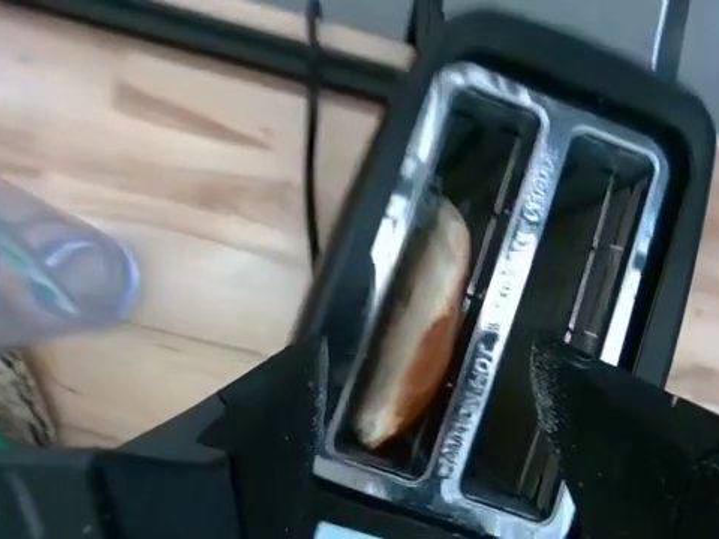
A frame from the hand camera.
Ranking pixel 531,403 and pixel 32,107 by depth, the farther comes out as pixel 32,107.
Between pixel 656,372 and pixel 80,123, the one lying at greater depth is pixel 80,123.
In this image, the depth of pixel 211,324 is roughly 31.3 cm.
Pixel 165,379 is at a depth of 30.8 cm.
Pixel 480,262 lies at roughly 16.2 cm from the camera.
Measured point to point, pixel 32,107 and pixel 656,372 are 37.8 cm apart.
